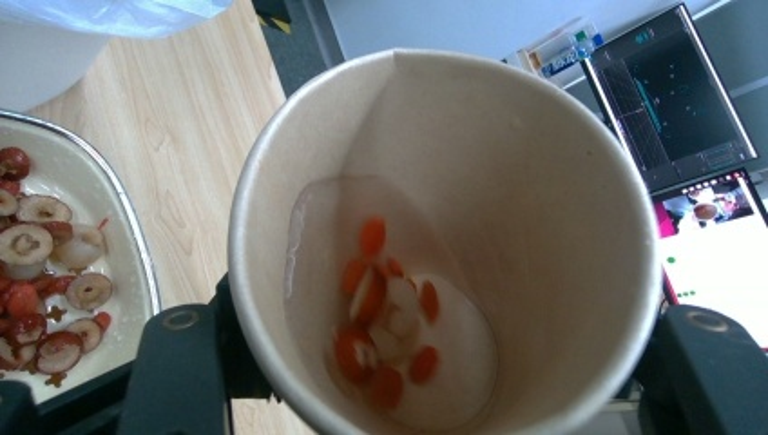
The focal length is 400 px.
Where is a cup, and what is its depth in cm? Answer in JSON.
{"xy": [506, 180], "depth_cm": 11.3}
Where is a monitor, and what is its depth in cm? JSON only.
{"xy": [671, 91], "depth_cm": 144.9}
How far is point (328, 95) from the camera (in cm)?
8.9
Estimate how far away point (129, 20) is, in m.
0.17
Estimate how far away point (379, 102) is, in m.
0.10
